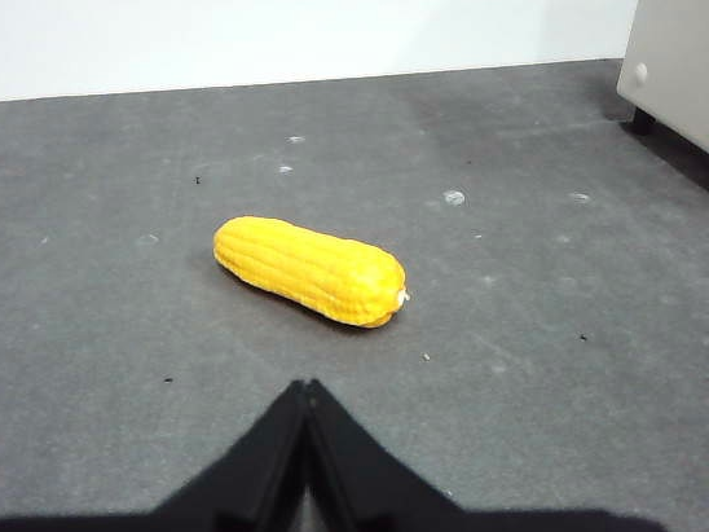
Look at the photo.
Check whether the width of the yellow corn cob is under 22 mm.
No
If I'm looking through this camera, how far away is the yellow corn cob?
Roughly 303 mm
